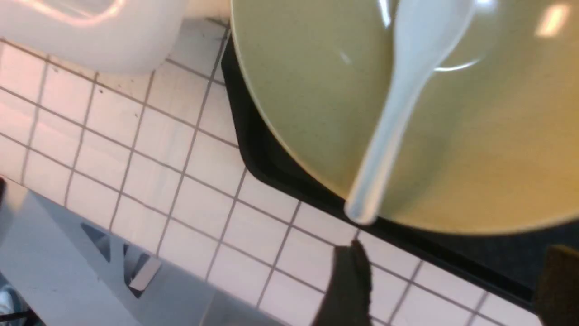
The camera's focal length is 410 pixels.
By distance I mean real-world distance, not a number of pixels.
Going straight from pixel (285, 253) to pixel (308, 201) covers 4.5 cm.
Seen from the camera, of pixel (285, 253) and pixel (96, 43) the further one is pixel (285, 253).
A string stretched from pixel (22, 122) to pixel (319, 243) would measure 25.2 cm.
Relative to the camera, pixel (319, 243) sits at a depth of 29.4 cm.
The vector from pixel (6, 105) to pixel (191, 180) has a length of 16.5 cm.
